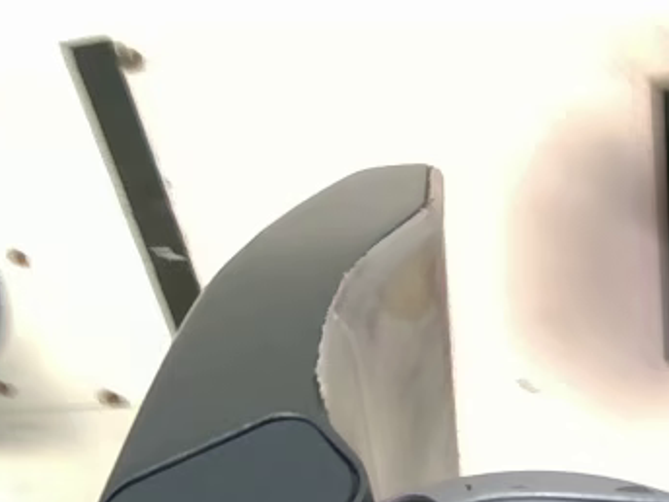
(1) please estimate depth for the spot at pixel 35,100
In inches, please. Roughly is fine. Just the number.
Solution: 11
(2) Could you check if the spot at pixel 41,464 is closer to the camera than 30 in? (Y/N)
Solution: Y.
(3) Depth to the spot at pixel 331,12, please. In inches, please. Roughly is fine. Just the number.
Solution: 9
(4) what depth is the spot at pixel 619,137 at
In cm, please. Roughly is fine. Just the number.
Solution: 23
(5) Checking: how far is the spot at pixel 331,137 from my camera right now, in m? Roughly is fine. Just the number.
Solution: 0.26
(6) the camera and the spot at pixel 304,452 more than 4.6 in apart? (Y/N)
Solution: N.
